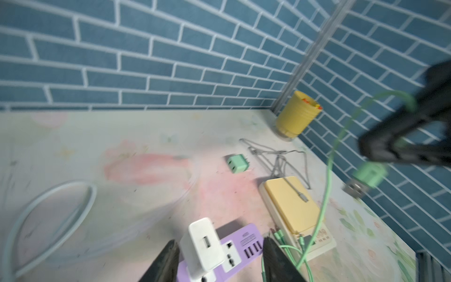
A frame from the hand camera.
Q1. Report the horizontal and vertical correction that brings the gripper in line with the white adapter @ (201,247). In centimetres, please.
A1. Left: 2.3 centimeters, down: 8.9 centimeters.

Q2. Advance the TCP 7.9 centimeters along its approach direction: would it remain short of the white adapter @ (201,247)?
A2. Nope.

